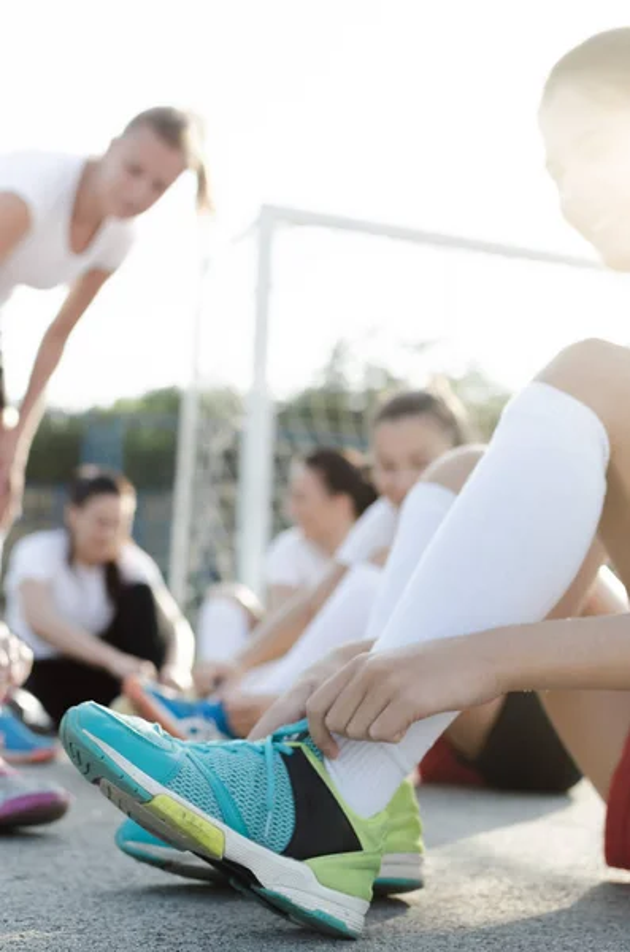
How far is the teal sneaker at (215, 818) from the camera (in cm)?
90.4
